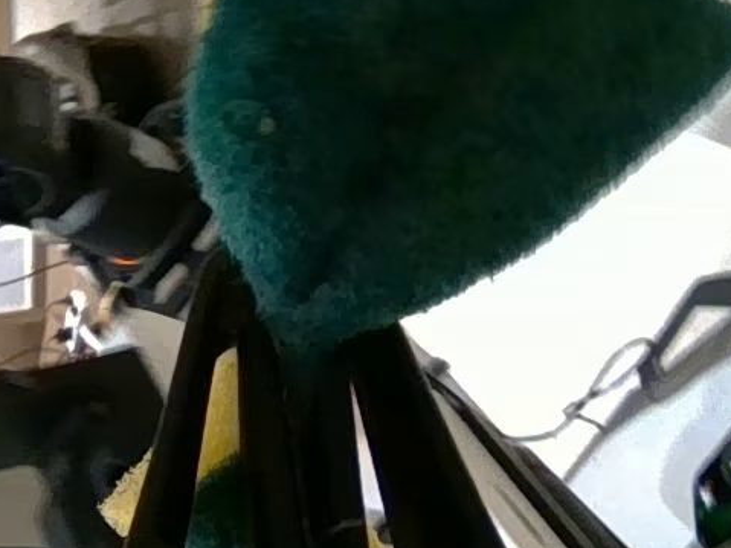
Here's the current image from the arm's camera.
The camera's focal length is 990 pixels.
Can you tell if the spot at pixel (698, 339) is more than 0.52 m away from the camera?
Yep

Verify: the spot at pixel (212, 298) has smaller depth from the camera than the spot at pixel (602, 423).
Yep

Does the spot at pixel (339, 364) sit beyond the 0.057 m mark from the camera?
Yep

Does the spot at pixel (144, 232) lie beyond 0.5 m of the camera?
Yep

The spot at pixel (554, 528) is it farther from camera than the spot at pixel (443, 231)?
Yep

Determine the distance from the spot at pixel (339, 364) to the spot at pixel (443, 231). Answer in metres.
0.018 m

